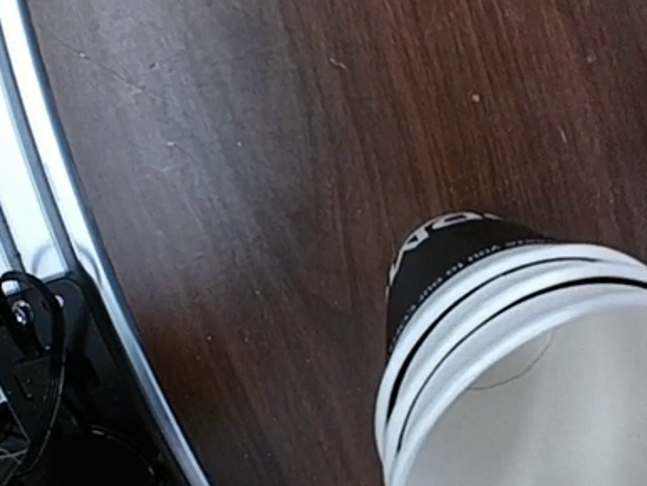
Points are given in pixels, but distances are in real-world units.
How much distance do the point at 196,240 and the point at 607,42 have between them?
194mm

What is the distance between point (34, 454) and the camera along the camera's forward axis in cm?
23.4

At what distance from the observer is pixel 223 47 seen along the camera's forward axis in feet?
0.702

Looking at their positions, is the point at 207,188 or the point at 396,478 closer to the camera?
the point at 396,478

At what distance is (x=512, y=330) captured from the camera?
0.093 meters

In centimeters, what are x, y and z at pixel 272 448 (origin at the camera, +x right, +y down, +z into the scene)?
(-2.5, 9.8, 26.0)

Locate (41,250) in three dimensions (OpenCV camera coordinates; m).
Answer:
(-0.128, 0.004, 0.236)

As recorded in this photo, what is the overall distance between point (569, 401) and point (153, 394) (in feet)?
0.597

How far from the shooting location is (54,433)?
0.808ft

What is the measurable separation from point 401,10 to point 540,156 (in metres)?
0.083

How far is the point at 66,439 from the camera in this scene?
0.770ft

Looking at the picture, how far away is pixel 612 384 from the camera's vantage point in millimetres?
147

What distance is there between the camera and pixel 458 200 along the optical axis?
0.229m

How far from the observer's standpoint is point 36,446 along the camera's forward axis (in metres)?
0.238

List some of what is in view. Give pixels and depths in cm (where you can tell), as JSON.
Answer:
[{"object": "dark wood-grain bench", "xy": [230, 72], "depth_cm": 21.7}, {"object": "small black paper cup", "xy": [439, 265]}]

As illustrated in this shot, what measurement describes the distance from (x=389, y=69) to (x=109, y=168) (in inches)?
4.81

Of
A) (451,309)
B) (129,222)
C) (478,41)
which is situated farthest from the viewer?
(129,222)
